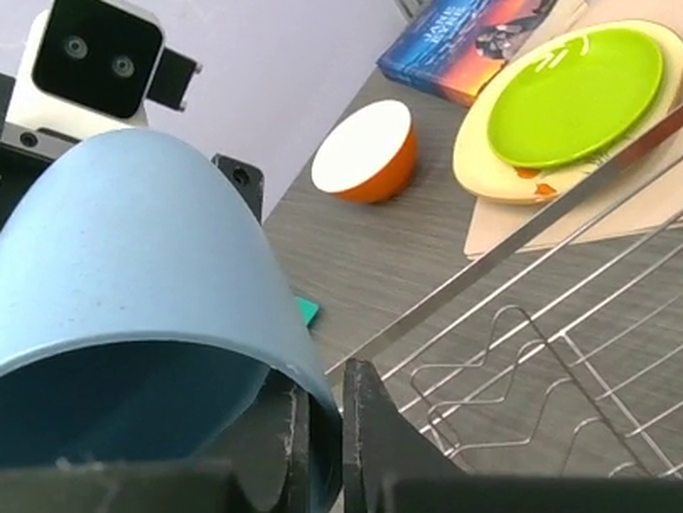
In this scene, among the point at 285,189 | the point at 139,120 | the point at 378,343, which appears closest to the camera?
the point at 139,120

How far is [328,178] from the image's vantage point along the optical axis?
0.667 m

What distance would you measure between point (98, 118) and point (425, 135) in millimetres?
479

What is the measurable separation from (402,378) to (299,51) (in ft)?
1.542

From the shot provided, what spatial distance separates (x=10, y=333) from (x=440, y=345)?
1.459ft

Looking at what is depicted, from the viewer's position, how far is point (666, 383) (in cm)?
39.0

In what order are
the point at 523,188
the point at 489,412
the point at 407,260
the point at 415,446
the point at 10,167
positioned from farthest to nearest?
the point at 407,260
the point at 523,188
the point at 489,412
the point at 10,167
the point at 415,446

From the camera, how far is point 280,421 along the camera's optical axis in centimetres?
10.1

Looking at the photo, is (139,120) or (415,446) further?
(139,120)

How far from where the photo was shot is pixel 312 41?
829mm

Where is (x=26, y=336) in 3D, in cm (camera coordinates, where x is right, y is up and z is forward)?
(-4.4, -1.1, 9.2)

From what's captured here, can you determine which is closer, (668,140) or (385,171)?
(668,140)

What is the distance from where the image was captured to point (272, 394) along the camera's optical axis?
0.376 ft

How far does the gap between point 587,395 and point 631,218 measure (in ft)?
0.456

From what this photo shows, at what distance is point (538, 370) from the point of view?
1.475 feet

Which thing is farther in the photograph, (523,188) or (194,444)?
(523,188)

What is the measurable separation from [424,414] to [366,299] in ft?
0.476

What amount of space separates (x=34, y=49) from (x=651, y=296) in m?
0.382

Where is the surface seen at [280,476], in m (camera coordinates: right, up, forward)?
(-0.007, -0.027, 0.079)

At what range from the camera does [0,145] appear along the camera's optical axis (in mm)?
222

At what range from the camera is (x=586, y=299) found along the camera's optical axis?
0.461 meters

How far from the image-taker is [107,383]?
152 mm

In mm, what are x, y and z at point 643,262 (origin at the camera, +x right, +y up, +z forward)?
(208, -4, 451)
